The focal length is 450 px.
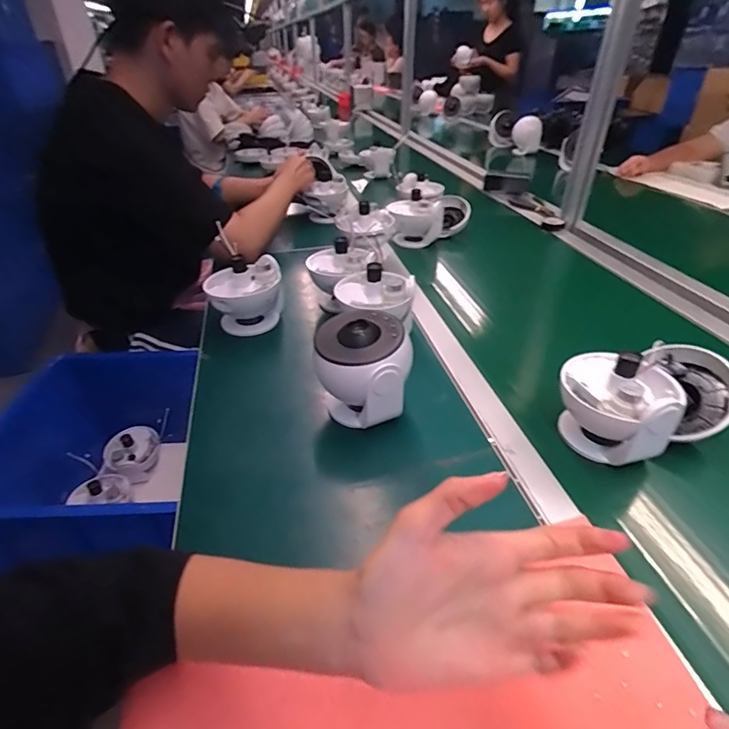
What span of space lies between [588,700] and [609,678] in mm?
26

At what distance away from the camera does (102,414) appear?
3.289 ft

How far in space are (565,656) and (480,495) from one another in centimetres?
9.6

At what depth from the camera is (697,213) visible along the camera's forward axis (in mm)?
1464

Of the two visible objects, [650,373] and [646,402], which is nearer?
[646,402]

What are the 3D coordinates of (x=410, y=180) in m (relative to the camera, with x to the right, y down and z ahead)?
(0.114, -0.460, 1.124)

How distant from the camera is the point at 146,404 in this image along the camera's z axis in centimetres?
101.9

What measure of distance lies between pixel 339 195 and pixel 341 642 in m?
1.072

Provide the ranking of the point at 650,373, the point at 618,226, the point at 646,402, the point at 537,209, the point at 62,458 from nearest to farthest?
the point at 646,402, the point at 650,373, the point at 62,458, the point at 537,209, the point at 618,226

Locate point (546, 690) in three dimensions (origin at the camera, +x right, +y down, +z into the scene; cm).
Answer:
(12.4, 22.2, 30.5)

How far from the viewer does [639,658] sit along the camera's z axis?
0.328 m

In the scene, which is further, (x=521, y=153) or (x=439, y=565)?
(x=521, y=153)

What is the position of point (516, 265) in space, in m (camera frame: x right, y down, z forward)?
(0.440, -0.285, 1.296)

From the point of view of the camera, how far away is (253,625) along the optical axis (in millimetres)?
250

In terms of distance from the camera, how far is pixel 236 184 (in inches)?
48.72

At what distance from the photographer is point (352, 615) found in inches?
8.63

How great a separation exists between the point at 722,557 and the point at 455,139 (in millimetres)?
2405

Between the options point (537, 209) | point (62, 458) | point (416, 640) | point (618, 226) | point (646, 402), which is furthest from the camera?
point (618, 226)

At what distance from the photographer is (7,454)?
91.9cm

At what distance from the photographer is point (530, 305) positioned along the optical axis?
1.347 m

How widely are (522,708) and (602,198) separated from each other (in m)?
1.606

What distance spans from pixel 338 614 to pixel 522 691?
0.173m
